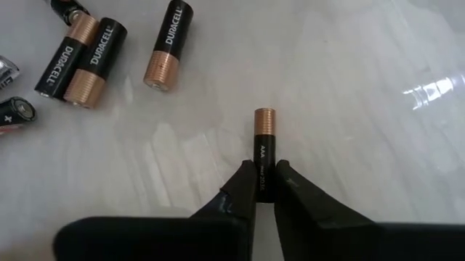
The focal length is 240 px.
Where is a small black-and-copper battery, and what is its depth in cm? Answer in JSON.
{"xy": [52, 85], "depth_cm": 11.4}
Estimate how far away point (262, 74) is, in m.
0.124
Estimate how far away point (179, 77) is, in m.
0.126
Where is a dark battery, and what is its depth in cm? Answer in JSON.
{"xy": [68, 15], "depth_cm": 12.8}
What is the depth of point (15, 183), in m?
0.116
